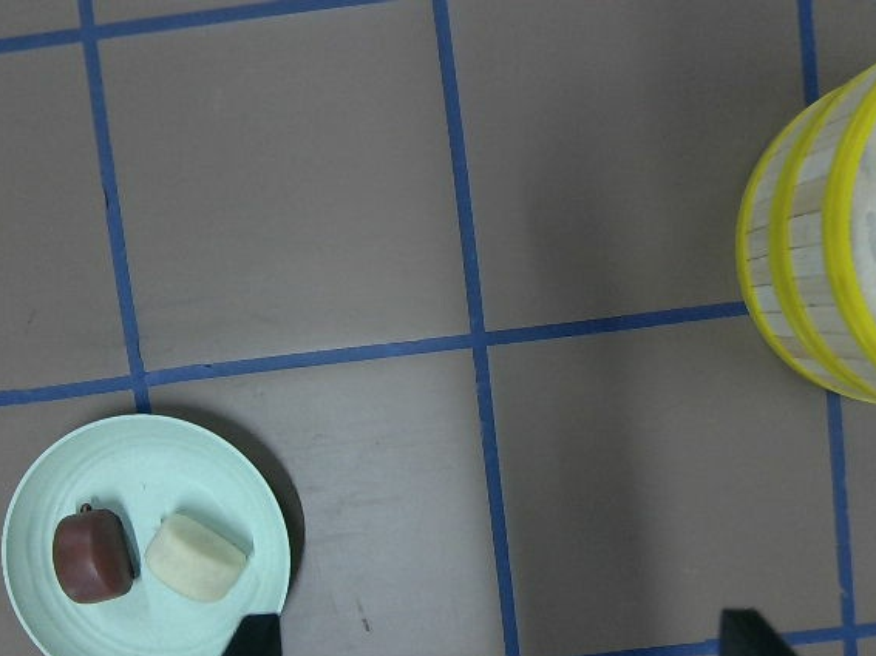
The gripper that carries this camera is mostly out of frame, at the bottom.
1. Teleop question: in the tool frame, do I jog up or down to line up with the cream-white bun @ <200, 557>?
Down.
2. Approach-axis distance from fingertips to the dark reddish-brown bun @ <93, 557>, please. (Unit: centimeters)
Approx. 30.7 centimeters.
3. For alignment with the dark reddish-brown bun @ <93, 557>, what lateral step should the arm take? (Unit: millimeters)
Left: 243 millimeters.
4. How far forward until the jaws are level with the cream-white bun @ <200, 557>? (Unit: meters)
Approx. 0.306 meters.
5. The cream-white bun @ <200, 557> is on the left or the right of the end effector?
Left.
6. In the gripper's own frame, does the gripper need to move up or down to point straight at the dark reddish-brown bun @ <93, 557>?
Down.
